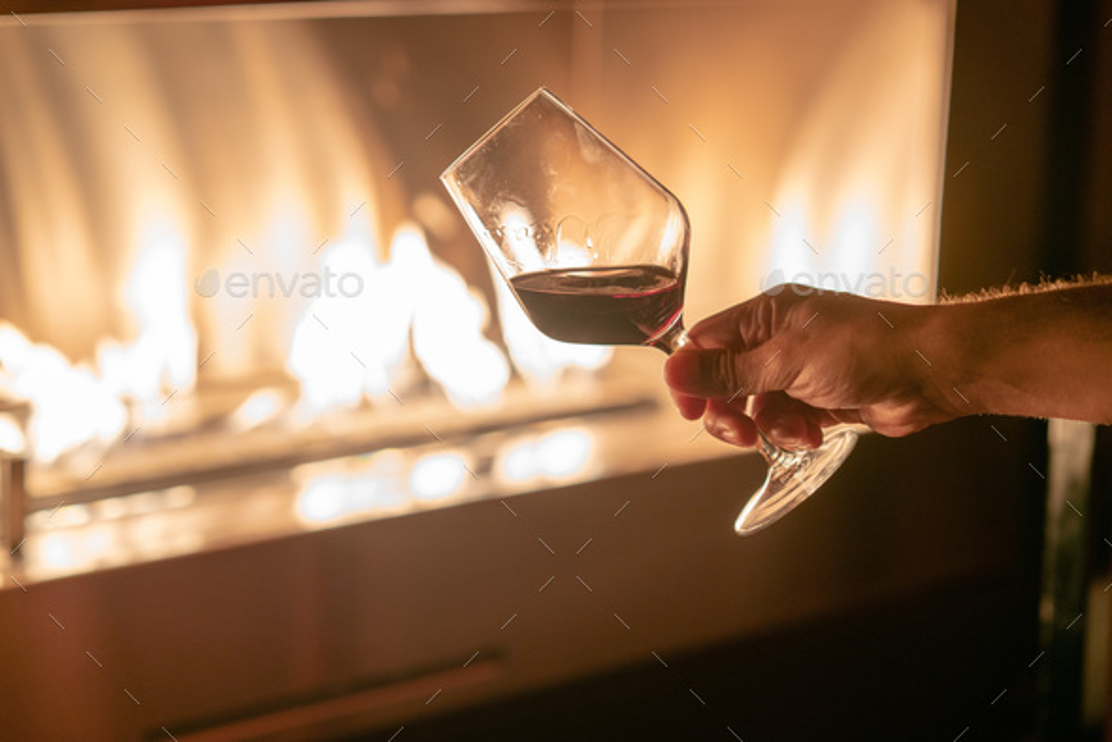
Is the wine glass small enough across to fit a 4 cm opening? Answer yes or no. No.
What size is the wine glass along its longest edge, in centimeters? Just the number. 21.0
